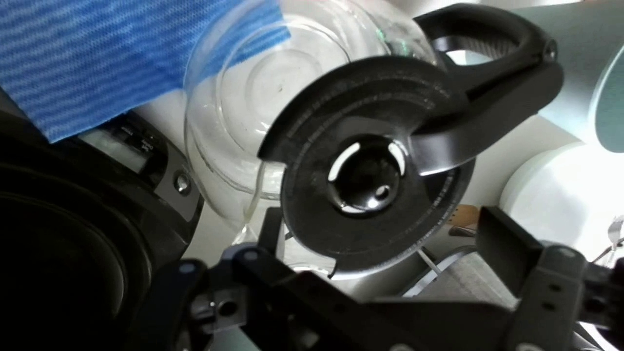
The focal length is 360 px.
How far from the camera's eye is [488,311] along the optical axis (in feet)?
0.30

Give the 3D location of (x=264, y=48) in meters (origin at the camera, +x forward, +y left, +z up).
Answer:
(0.232, 0.032, 0.084)

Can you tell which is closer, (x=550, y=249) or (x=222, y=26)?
(x=550, y=249)

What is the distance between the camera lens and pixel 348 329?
0.248ft

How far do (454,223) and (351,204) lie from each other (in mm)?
277

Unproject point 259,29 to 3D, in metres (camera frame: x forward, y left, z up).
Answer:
(0.224, 0.035, 0.093)

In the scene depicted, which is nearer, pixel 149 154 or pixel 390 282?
pixel 149 154

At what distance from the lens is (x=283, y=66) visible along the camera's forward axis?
242 mm

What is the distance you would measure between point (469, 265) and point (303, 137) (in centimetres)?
27.2

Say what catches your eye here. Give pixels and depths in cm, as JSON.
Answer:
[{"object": "lid", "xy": [312, 187], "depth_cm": 14.1}]

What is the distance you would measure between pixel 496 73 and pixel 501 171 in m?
0.25

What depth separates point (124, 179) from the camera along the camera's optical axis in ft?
0.70

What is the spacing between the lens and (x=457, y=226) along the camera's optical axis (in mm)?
391

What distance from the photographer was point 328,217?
0.491 ft

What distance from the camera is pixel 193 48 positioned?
0.22 meters

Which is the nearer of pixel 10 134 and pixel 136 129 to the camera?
pixel 10 134

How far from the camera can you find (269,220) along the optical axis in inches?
5.54

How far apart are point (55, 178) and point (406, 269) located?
326 mm
